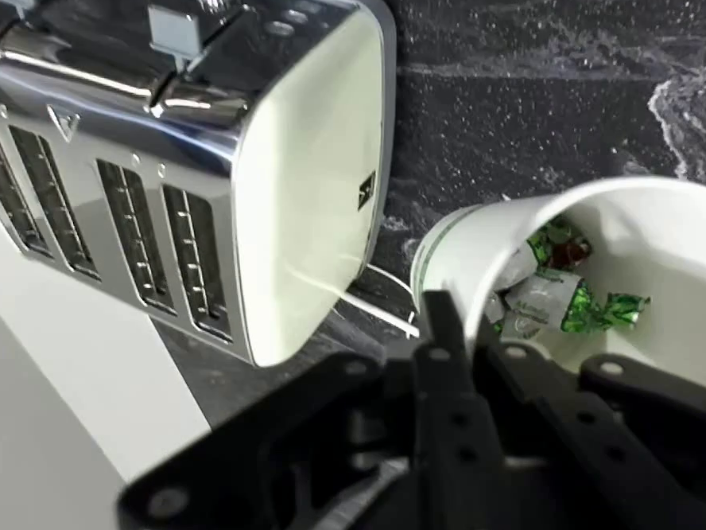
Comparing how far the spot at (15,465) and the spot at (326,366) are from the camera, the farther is the spot at (15,465).
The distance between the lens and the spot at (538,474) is 95 millimeters.
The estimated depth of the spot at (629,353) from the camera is 198 millimeters.
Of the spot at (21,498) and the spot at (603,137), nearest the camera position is the spot at (603,137).
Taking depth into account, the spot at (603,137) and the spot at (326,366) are 324 millimeters apart.
